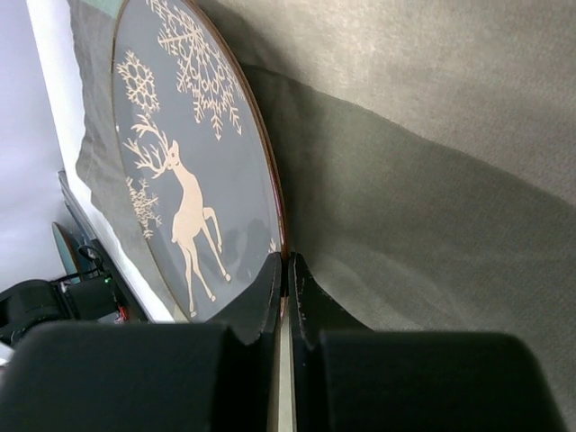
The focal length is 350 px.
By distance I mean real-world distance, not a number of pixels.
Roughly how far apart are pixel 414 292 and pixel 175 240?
19.3 centimetres

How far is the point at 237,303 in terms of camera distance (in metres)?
0.091

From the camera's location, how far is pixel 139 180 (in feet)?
0.937

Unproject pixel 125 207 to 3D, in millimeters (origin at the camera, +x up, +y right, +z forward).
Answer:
(14, -171, 365)

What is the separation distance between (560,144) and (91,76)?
37.4 centimetres

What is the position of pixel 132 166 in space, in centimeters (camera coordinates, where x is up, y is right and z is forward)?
(4.4, -12.8, 28.6)

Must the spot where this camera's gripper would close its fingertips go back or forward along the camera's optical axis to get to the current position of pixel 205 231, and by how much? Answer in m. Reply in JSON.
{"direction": "forward", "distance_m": 0.083}

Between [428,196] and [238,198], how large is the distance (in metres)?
0.106

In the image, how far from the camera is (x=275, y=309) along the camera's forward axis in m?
0.090

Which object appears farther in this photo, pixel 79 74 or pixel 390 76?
pixel 79 74

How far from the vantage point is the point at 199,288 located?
26.2 centimetres

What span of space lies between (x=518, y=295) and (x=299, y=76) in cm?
11.0

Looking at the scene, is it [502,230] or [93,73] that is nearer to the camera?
[502,230]

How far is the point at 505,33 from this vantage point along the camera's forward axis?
0.285 feet

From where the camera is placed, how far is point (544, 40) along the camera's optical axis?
0.268 ft

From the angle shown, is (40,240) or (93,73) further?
(40,240)

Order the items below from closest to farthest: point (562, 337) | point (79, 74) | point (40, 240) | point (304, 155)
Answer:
point (562, 337)
point (304, 155)
point (79, 74)
point (40, 240)

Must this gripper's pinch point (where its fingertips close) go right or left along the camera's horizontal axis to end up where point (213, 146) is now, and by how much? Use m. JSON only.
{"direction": "left", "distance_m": 0.041}

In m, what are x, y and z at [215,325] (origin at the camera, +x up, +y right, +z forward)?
(-0.010, -0.007, 0.035)

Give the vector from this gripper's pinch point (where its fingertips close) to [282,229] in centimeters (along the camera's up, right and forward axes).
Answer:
(1.4, -0.1, -0.6)

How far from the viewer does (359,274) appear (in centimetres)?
14.9

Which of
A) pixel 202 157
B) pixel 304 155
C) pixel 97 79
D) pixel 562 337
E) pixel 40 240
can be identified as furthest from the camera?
pixel 40 240

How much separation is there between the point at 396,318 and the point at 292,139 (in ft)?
0.286

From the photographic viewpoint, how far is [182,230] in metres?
0.258

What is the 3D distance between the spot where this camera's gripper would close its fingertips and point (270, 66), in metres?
0.085

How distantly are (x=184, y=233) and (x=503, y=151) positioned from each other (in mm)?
211

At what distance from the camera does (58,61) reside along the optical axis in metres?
0.438
